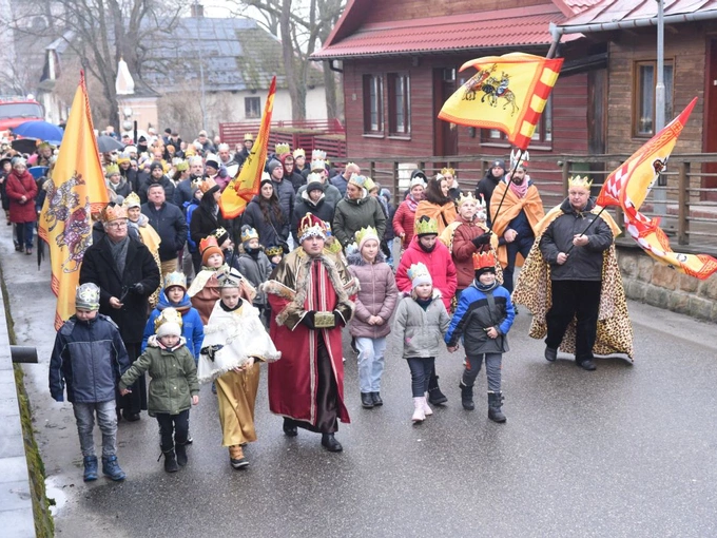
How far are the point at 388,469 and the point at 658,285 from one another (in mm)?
6489

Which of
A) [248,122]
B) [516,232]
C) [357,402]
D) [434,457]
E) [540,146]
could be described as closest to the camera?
[434,457]

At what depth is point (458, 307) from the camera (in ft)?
28.6

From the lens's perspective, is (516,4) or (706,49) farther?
(516,4)

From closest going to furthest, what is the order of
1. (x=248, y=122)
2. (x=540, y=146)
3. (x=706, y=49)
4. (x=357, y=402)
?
(x=357, y=402) < (x=706, y=49) < (x=540, y=146) < (x=248, y=122)

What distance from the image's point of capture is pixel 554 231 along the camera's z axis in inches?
402

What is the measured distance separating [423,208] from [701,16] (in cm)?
556

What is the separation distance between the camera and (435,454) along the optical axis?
7.91 metres

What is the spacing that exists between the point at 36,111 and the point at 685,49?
127 feet

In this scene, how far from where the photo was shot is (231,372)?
26.0 ft

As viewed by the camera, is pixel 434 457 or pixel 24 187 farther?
pixel 24 187

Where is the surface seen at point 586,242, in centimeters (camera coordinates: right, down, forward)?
(208, -24, 983)

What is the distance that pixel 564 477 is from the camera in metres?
7.31

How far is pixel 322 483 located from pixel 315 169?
7.68 metres

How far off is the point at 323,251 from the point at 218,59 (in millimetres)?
55211

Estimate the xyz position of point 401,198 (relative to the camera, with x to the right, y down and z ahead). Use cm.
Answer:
(88, -145, 2238)

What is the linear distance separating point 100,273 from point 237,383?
66.1 inches

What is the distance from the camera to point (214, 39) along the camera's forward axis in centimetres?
6405

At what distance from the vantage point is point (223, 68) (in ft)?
200

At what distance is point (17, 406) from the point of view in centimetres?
683

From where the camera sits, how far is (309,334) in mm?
8163

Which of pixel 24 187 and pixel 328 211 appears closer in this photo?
pixel 328 211

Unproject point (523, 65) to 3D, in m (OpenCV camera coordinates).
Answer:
(1.53, -1.88, 10.00)
